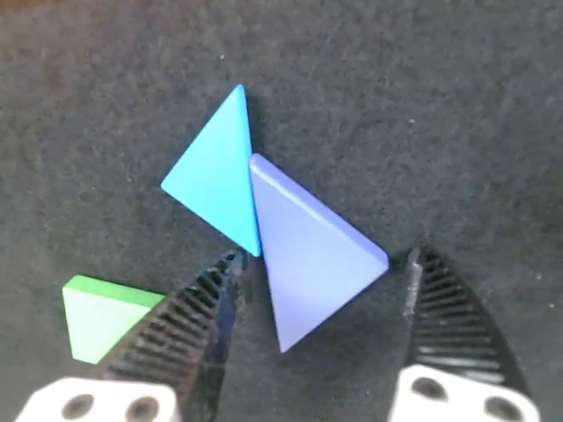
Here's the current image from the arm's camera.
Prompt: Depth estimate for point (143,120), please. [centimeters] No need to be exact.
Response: about 11 cm

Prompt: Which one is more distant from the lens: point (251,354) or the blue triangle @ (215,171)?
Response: point (251,354)

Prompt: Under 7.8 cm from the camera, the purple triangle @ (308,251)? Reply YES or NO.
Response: NO

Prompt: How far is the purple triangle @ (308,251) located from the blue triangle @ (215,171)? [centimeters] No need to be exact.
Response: about 4 cm

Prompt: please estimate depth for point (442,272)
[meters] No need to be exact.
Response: about 0.10 m

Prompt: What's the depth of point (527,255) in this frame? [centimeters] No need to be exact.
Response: about 11 cm

